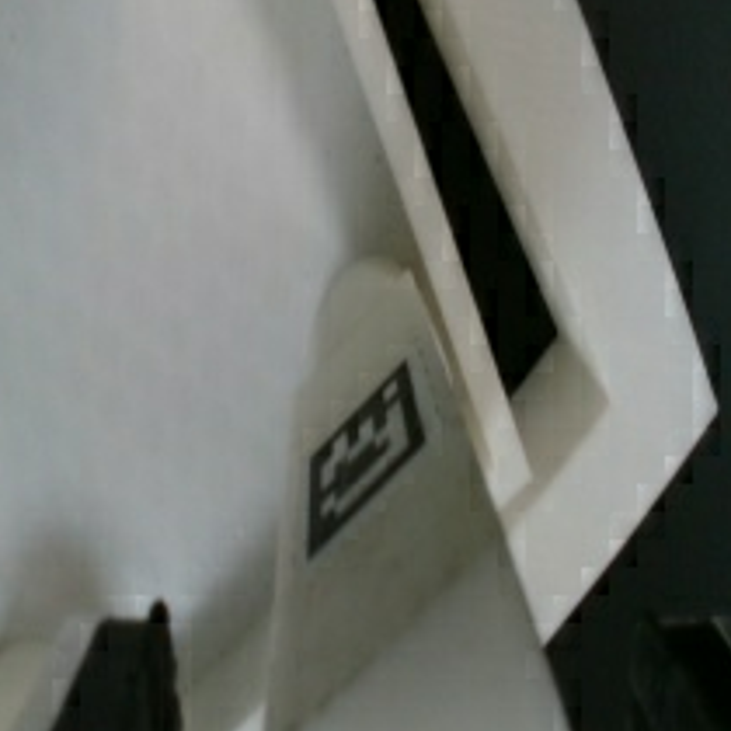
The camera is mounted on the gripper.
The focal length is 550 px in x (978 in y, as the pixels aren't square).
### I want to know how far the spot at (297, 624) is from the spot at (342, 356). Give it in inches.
1.7 inches

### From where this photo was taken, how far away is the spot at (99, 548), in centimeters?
15.1 centimeters

